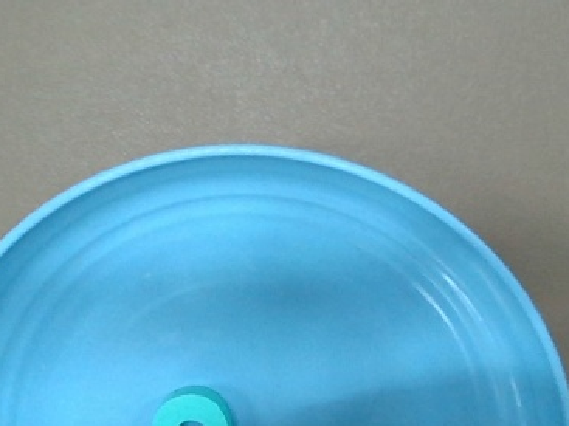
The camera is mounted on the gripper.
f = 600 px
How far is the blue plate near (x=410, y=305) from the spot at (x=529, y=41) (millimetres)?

89 mm

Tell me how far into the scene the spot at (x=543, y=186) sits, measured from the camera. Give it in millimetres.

194 mm

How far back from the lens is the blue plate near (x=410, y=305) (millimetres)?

185 mm

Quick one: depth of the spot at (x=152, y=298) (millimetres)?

184 mm

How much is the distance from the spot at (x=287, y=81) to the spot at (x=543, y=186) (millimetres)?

87 mm

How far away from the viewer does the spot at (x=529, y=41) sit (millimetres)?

193 mm

